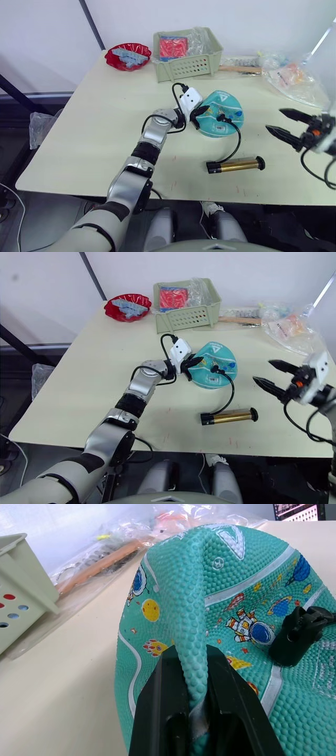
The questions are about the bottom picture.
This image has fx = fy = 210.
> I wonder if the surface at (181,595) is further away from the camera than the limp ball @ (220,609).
No.
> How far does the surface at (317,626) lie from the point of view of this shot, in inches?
About 4.6 inches.
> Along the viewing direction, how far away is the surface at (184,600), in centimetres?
About 6.9 centimetres.
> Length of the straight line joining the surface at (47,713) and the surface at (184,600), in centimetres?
About 22.5 centimetres.
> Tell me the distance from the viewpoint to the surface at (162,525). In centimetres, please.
About 51.8 centimetres.
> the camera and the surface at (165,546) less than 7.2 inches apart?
Yes.
